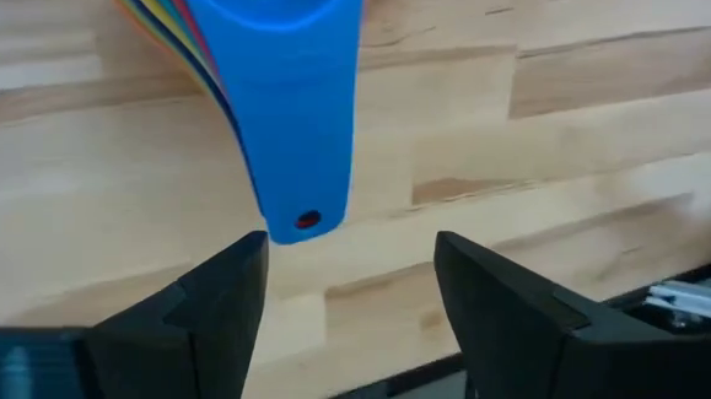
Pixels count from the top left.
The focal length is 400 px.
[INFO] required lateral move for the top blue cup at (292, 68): left
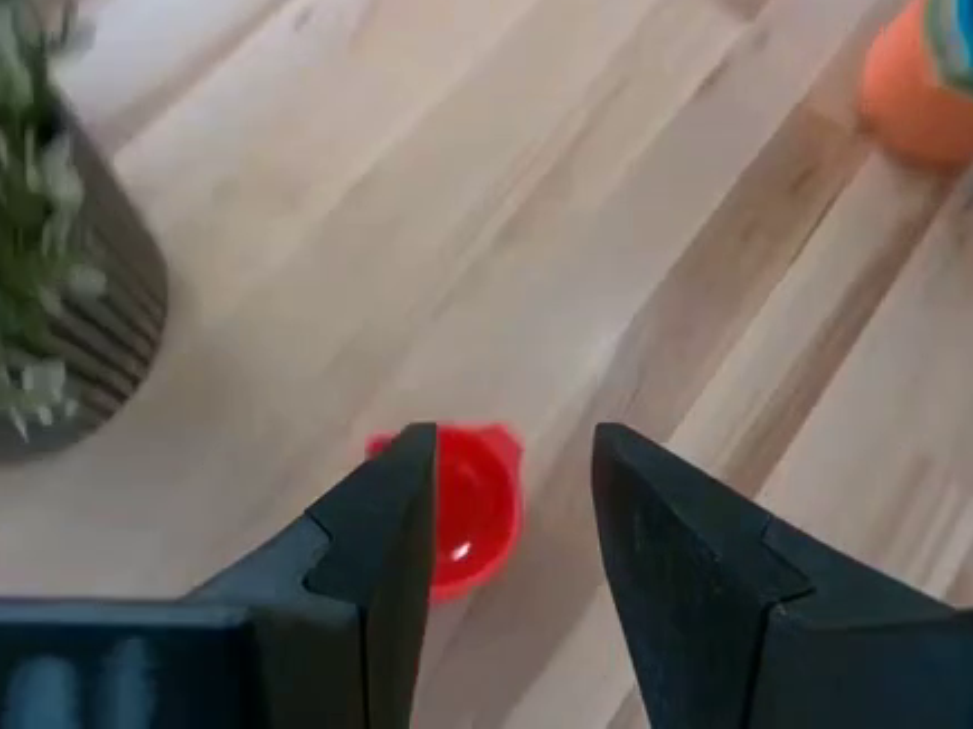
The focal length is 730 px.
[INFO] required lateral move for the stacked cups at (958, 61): right
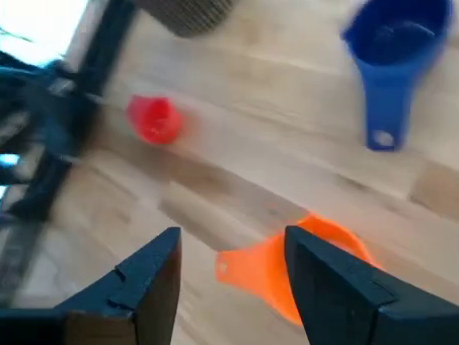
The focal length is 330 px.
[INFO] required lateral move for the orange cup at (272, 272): right
